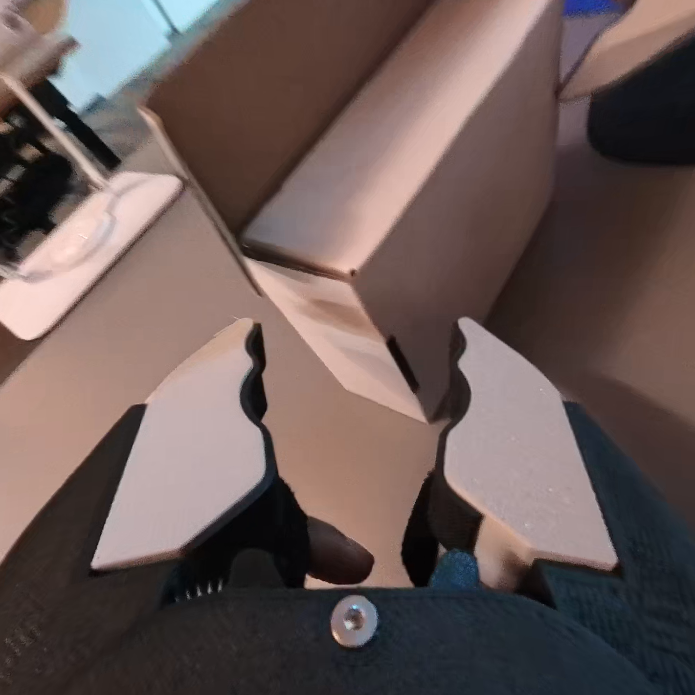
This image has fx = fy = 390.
(1) How far back is pixel (237, 240) relative to pixel (153, 458), as seen by the camera (metres)?
Solution: ~0.050 metres
(2) Along the viewing direction, how far away is pixel (303, 246) (metres)?
Solution: ~0.116 metres
(3) Depth of pixel (369, 69) from the viewer (metres)?
Solution: ~0.148 metres
(4) Not the pixel distance, the real one: how far is pixel (303, 246) from pixel (587, 88) (metres)?
Solution: ~0.148 metres
